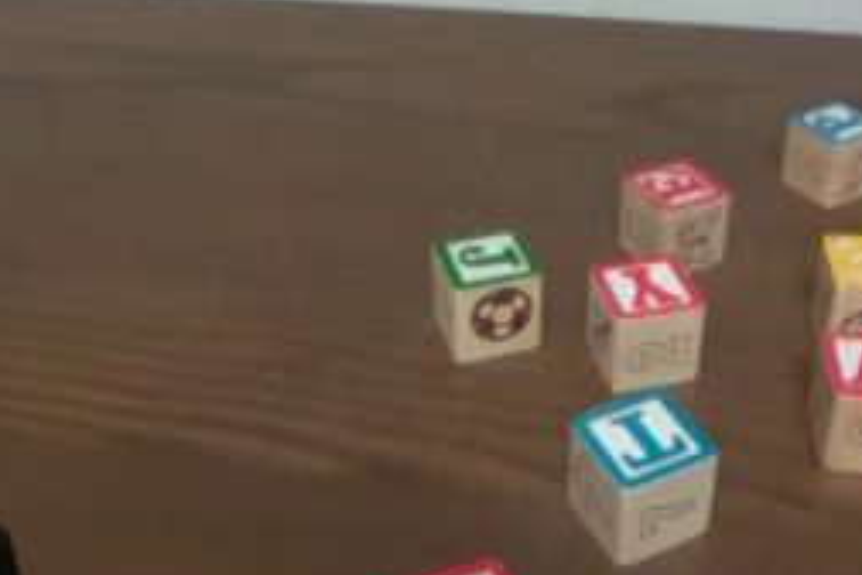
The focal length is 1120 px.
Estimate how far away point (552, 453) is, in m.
0.335
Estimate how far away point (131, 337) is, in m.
0.379
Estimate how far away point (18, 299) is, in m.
0.395
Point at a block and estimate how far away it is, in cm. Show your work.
Position in the image: (641, 446)
Opposite edges: (613, 400), (671, 547)
Apparent span = √((671 − 613)² + (547 − 400)²) = 158 px
Real span ≈ 4.2 cm
Distance from the camera = focal length × real span / apparent span = 1120 × 4.2 / 158 = 29.8 cm
